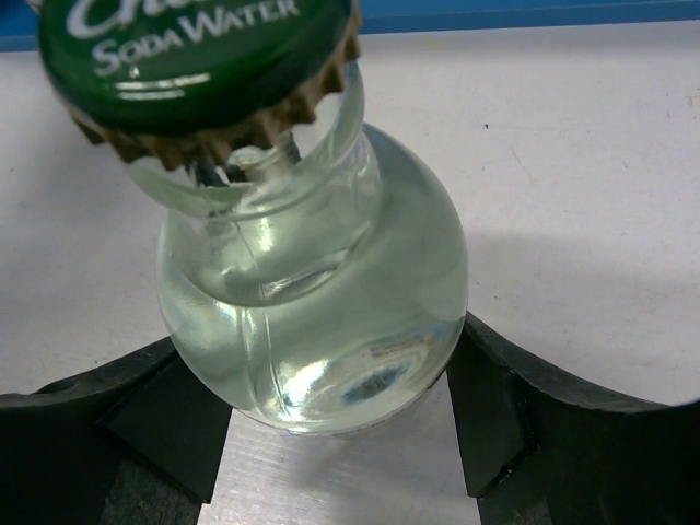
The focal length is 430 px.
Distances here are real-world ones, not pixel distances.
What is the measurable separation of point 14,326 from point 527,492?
254 mm

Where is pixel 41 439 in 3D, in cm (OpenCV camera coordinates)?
(-4.1, 2.3, 5.5)

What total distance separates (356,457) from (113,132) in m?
0.157

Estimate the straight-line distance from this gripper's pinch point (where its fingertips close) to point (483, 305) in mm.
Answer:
73

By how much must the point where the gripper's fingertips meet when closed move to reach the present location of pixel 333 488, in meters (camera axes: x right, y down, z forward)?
(-0.005, 0.072, 0.021)

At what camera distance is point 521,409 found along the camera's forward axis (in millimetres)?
77

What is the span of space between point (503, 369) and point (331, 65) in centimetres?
6.7

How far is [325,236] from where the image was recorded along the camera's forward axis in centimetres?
7.9

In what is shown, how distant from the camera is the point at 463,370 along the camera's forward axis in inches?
4.69

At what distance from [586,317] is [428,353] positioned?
12.1 cm

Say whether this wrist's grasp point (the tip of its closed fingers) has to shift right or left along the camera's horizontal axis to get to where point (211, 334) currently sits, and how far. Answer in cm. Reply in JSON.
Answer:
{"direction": "left", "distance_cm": 2.5}

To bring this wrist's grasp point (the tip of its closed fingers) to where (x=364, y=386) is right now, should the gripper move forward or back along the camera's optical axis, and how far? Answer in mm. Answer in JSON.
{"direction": "back", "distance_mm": 61}

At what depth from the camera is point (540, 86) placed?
231 millimetres

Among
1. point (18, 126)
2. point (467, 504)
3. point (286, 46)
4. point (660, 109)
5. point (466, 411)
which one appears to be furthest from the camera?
point (18, 126)

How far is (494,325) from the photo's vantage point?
0.611ft

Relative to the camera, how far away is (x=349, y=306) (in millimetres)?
85

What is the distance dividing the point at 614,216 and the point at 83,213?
0.279 metres

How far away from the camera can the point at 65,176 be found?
0.256 metres

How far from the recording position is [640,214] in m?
0.196

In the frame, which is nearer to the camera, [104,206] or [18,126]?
[104,206]

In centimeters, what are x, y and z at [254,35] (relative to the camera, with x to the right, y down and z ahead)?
(-1.2, -2.6, 4.9)

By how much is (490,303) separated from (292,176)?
14.5cm

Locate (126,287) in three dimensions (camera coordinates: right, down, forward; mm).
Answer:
(-120, 14, 220)

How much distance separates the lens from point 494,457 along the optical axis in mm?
91

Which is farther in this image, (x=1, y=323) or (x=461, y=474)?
(x=1, y=323)

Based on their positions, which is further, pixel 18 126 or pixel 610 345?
pixel 18 126

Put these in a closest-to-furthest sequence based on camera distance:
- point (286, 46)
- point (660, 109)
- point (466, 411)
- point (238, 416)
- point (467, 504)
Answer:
point (286, 46)
point (466, 411)
point (467, 504)
point (238, 416)
point (660, 109)
